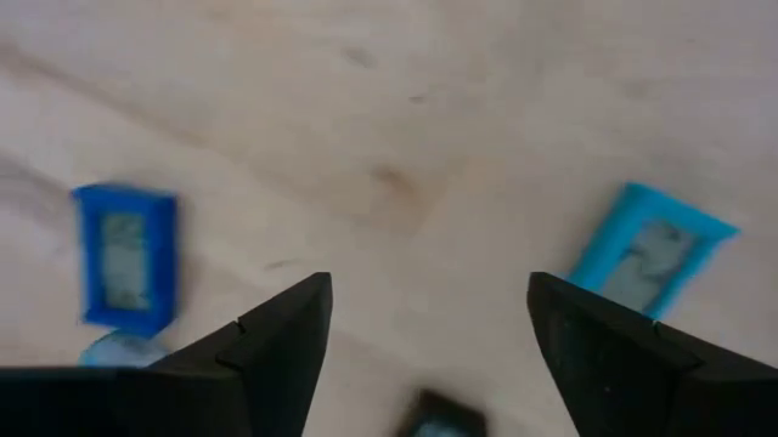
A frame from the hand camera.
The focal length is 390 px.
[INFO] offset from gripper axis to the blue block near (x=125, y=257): 13 cm to the left / 2 cm down
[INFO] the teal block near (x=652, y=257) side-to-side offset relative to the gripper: 8 cm to the right
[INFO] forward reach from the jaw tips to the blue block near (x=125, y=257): 6 cm
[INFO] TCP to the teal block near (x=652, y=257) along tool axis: 3 cm
